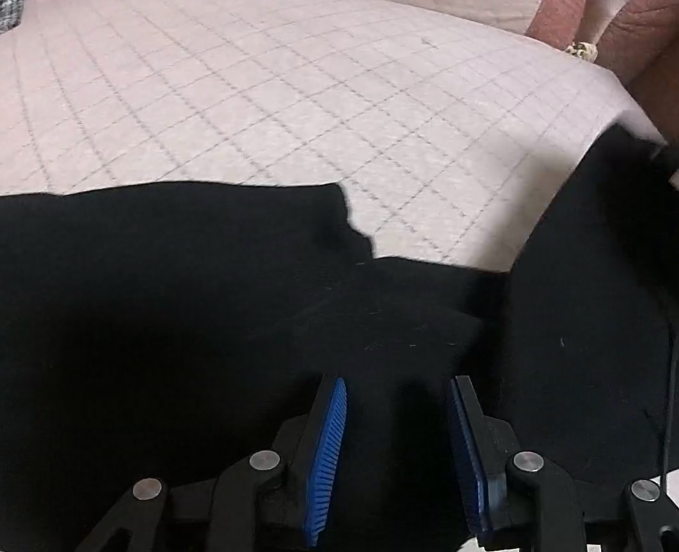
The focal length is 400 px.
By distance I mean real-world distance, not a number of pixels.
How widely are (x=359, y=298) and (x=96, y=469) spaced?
0.120 m

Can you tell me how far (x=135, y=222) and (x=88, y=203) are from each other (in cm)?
2.9

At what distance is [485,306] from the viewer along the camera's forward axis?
0.170m

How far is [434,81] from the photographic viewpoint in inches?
11.48

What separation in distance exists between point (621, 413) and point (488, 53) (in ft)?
1.239

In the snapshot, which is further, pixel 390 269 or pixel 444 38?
pixel 444 38

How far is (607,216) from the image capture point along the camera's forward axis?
0.189 meters

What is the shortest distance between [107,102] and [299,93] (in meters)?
0.135

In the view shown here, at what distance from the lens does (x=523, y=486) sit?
65 millimetres

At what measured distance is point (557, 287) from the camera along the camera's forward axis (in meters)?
0.172

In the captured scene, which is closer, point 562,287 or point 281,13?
point 562,287

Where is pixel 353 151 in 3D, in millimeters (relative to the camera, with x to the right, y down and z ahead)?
(7, -73, 224)

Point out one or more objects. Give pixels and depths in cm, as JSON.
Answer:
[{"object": "pink quilted sofa seat", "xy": [207, 86], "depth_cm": 23.9}]

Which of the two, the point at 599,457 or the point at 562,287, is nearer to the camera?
the point at 599,457

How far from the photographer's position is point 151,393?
0.120 meters

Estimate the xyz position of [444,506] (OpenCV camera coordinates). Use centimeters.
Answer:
(3.5, 8.2, 12.0)

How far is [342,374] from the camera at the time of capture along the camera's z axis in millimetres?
140

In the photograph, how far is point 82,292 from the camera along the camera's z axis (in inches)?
5.02
